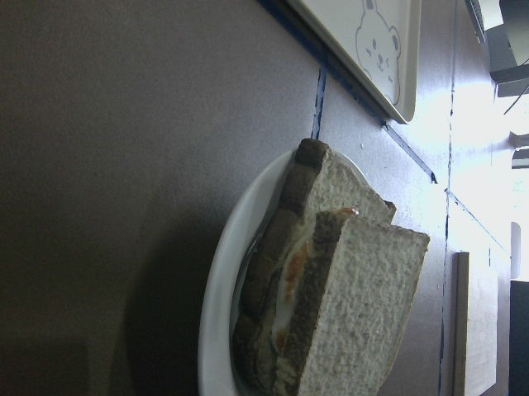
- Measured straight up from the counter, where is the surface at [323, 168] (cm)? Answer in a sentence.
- Its height is 5.1 centimeters.
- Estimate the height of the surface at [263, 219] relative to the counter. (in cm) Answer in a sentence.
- It's 2.9 centimeters up.
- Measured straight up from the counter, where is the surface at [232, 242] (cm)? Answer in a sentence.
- Its height is 3.1 centimeters.
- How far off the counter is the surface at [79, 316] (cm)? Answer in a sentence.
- It's 0.0 centimeters up.
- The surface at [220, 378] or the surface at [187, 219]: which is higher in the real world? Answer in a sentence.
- It's the surface at [220, 378].
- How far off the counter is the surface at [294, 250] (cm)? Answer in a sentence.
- Its height is 4.3 centimeters.
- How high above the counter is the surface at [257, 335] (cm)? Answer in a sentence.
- Its height is 3.0 centimeters.
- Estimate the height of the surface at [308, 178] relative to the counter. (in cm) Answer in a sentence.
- It's 4.5 centimeters up.
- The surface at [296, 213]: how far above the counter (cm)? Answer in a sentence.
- Its height is 4.1 centimeters.
